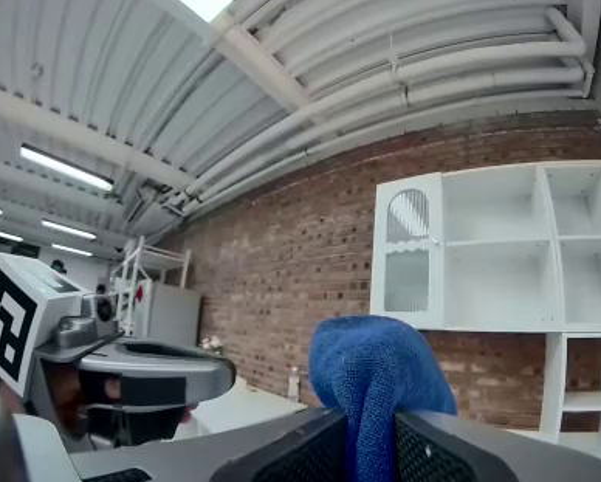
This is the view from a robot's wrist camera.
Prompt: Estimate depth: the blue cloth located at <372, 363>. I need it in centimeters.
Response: 9 cm

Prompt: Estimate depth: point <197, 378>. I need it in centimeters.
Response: 14 cm

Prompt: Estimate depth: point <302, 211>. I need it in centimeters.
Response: 185 cm

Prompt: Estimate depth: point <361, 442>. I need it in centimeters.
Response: 7 cm

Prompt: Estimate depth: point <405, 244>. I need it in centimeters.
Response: 86 cm

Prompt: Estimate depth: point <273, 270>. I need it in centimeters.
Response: 186 cm

